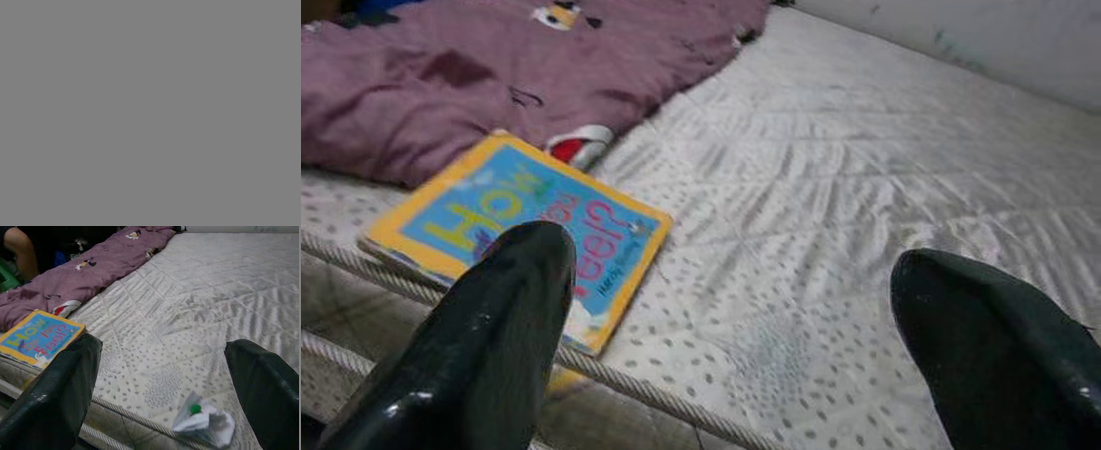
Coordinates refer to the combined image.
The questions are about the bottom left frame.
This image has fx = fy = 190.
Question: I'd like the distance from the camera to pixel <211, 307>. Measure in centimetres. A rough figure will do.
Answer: 57 centimetres

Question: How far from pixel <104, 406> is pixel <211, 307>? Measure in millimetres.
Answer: 411 millimetres

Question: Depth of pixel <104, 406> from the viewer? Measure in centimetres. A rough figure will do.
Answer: 36 centimetres

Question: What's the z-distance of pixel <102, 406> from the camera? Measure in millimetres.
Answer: 359 millimetres

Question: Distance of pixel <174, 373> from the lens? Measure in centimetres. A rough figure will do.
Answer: 40 centimetres

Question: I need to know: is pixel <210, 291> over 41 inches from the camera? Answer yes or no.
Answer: no

